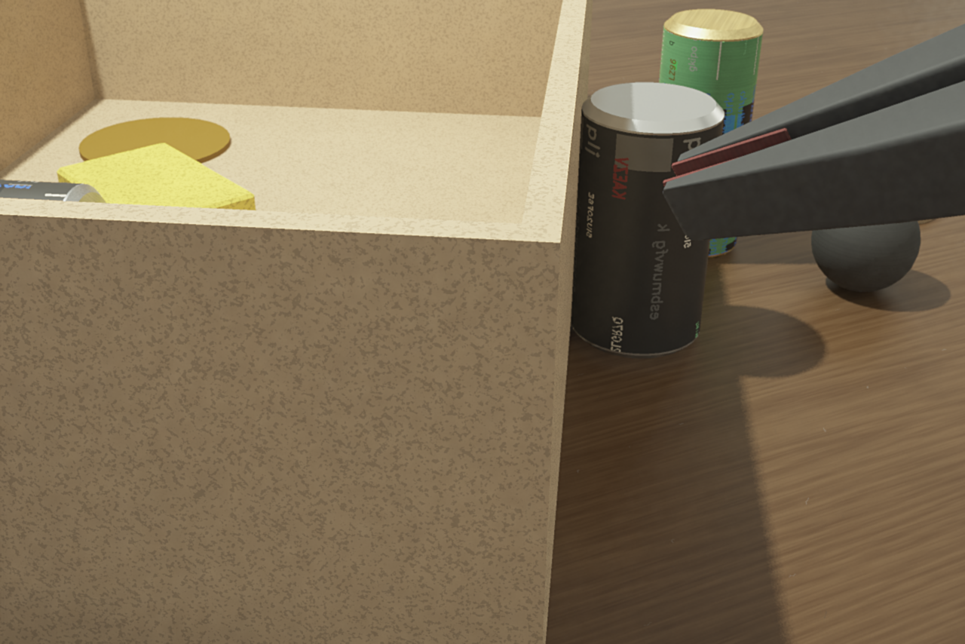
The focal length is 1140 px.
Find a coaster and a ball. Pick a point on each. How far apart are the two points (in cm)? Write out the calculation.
Coaster: at (157, 130), depth ≈ 83.2 cm
Ball: at (867, 254), depth ≈ 59.7 cm
Offset across the image ≈ 45.0 cm
Depth offset = 83.2 - 59.7 = 23.5 cm
Total distance = √(offset across the image² + depth offset²) = √(45.0² + 23.5²) = 50.8 cm
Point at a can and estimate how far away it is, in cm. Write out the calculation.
Pixel: (634, 222)
Edges: (637, 357), (654, 83)
Apparent size = √((654 - 637)² + (357 - 83)²) = 275 px
Actual size ≈ 13.2 cm
Depth = focal length × actual size / apparent size = 1140 × 13.2 / 275 = 54.7 cm
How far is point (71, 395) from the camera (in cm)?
31.7
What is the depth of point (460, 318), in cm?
29.2
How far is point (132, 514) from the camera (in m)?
0.336
